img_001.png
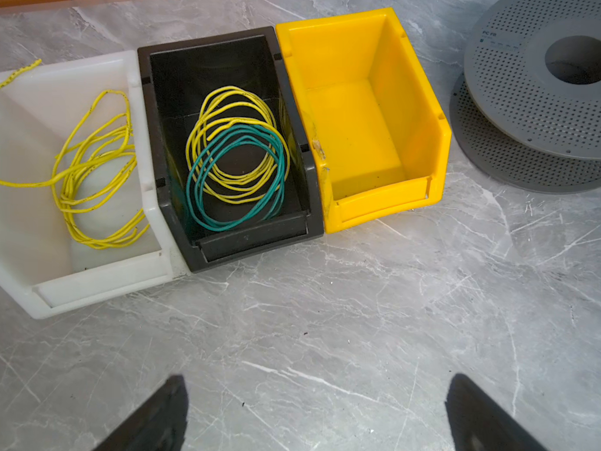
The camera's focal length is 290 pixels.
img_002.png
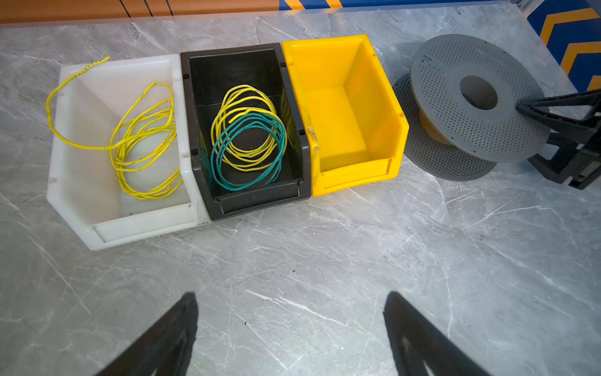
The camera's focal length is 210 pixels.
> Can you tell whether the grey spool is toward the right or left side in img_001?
Right
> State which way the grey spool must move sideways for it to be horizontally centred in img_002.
Left
